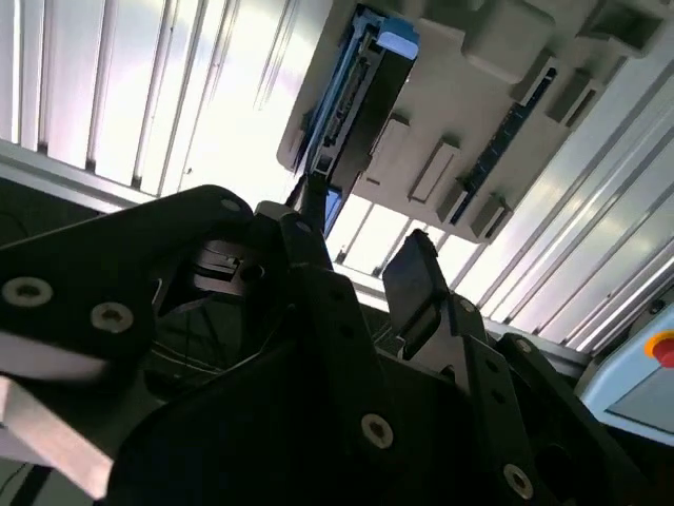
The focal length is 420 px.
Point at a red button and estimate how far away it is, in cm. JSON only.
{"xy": [663, 350], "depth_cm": 40.2}
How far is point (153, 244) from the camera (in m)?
0.083
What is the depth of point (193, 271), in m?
0.101
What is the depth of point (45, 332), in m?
0.057
